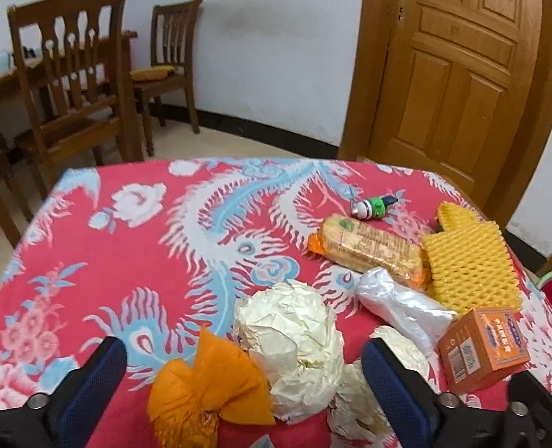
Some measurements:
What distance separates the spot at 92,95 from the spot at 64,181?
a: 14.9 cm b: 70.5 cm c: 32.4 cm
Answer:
b: 70.5 cm
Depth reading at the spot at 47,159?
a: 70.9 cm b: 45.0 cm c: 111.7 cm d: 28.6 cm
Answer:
a: 70.9 cm
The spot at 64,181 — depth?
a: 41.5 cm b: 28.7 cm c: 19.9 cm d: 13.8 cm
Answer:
b: 28.7 cm
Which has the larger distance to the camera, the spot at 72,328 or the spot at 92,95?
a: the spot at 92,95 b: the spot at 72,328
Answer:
a: the spot at 92,95
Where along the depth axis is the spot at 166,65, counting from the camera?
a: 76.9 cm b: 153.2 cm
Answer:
b: 153.2 cm
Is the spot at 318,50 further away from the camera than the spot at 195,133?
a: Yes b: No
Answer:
b: No
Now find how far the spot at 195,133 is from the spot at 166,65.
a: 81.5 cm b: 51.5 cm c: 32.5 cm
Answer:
b: 51.5 cm
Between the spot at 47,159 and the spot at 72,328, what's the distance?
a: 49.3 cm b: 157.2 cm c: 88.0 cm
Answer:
c: 88.0 cm
